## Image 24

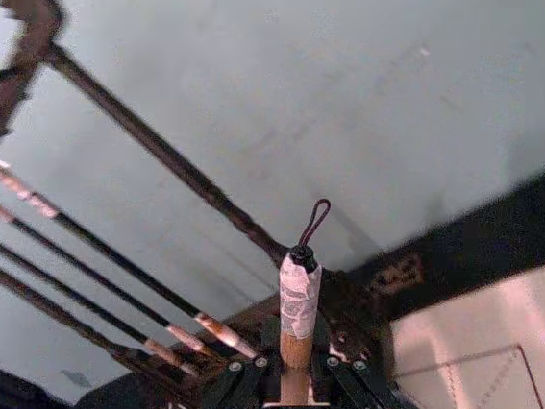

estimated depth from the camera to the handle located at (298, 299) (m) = 0.138
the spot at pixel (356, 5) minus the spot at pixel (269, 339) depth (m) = 0.119
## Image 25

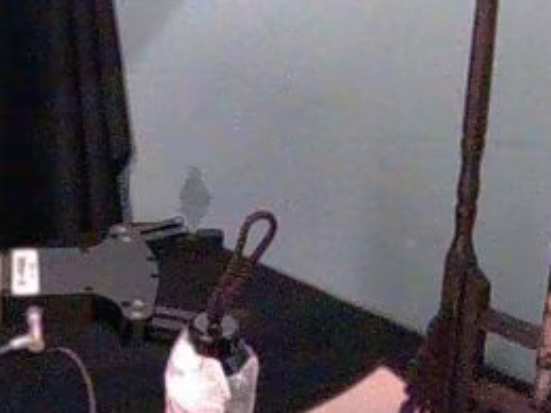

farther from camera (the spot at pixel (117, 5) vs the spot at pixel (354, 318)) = spot at pixel (117, 5)
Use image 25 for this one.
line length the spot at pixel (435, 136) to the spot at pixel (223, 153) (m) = 0.304
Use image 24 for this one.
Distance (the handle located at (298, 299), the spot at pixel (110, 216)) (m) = 0.394
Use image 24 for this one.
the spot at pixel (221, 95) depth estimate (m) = 0.340
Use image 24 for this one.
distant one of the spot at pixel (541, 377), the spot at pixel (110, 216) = spot at pixel (110, 216)
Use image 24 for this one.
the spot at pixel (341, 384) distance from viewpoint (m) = 0.138
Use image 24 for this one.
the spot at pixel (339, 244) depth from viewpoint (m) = 0.427
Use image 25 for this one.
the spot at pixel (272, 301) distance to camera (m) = 0.809
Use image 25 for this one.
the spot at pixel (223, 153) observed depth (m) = 0.938
